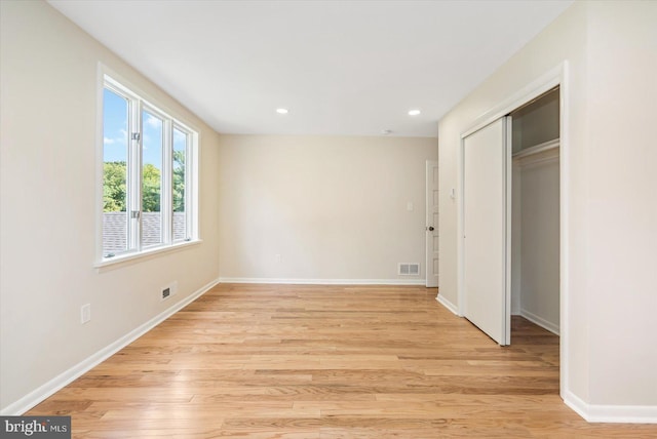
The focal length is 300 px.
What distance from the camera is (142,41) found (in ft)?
7.86

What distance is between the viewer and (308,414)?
182cm

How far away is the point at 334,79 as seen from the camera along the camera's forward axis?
3.02 m

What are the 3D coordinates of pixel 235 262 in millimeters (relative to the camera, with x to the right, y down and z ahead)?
(-1609, 738, 5273)

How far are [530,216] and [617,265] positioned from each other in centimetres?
193

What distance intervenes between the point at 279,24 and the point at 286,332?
8.90 ft

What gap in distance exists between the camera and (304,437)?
5.37 feet

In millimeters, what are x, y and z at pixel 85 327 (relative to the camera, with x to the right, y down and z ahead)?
(-1830, 816, 2295)

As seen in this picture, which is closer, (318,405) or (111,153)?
(318,405)

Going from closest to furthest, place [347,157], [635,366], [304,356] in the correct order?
[635,366] → [304,356] → [347,157]

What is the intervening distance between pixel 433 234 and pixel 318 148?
2456 millimetres

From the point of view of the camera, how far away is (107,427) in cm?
170

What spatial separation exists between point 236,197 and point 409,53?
3.68m

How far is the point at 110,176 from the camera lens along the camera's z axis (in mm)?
2689

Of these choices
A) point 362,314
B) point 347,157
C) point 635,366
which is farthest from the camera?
point 347,157

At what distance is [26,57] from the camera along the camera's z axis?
1825 millimetres

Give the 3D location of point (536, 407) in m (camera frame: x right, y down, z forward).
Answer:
(1.30, 1.18, 1.90)

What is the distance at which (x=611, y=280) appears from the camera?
1.78 m

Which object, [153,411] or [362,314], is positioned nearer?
[153,411]

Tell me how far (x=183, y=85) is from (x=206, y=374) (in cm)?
282

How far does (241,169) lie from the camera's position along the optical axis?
5246 millimetres

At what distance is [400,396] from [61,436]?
76.9 inches
